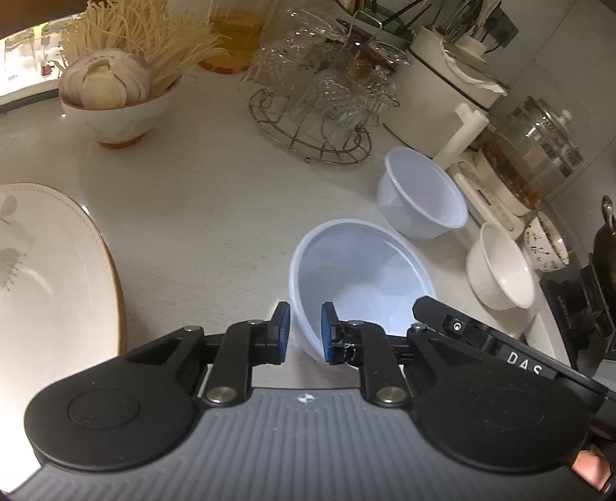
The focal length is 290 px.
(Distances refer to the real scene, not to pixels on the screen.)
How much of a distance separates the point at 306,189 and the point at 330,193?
0.027 metres

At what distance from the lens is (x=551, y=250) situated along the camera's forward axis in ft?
1.165

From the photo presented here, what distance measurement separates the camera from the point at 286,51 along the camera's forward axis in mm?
239

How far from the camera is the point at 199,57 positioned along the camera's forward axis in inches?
8.34

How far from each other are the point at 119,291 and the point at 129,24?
0.766 feet

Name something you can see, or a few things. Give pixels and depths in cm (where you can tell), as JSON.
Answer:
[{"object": "pale blue bowl", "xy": [357, 269], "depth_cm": 23.0}, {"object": "glass tea maker", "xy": [528, 153]}, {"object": "white bowl", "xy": [500, 265], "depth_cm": 32.9}]

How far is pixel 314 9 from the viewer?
0.344 m

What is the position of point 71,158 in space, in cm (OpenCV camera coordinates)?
(-22.1, -7.8, 19.3)

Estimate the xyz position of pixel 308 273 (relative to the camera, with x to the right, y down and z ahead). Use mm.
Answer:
(1, 22, 204)

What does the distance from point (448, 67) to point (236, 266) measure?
375 mm

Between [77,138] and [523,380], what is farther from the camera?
[77,138]

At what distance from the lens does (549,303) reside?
38.1 centimetres

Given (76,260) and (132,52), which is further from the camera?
(132,52)

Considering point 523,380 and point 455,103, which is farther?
point 455,103

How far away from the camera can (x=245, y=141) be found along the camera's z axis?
289 mm

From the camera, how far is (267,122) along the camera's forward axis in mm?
308

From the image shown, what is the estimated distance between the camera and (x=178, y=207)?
0.705 ft

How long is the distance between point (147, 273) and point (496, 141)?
0.509 metres
